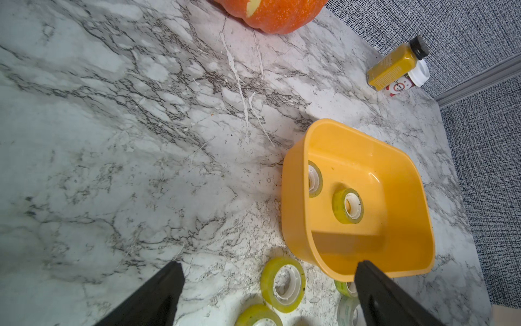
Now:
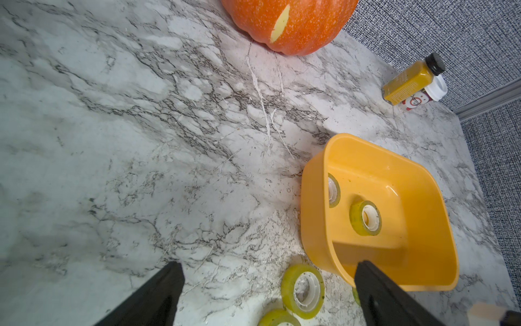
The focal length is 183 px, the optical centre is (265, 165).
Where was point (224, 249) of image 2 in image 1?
[197, 247]
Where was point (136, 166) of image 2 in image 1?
[87, 157]
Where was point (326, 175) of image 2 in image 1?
[306, 162]
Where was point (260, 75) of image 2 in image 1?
[236, 55]
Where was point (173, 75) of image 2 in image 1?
[132, 51]
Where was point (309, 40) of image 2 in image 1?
[289, 15]
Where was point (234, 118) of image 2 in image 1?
[207, 102]
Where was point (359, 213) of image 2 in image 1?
[341, 201]
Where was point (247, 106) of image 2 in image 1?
[222, 89]
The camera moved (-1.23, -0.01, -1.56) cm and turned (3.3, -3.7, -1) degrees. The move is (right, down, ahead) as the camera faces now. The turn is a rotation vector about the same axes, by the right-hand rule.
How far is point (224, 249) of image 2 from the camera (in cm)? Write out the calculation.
Same point in image 1: (197, 247)
Lens distortion: small, but non-square pixels can throw off triangulation
Estimated depth ≈ 18.5 cm
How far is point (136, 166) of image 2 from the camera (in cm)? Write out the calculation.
Same point in image 1: (87, 157)
Lens distortion: small
With the camera's turn undone = (87, 157) rotated by (-3.3, 3.7, 1) degrees = (109, 165)
Shift in x = 109 - 136 = -27 px
Pixels from centre = 109 - 265 = -156 px
Depth = (focal length * move right - pixels from centre * move ahead) / shift = (183 * (-1.23) - (-156) * (-1.56)) / (-27) = (-225.09 - 243.36) / (-27) = -468.45 / (-27) = 17.3 cm
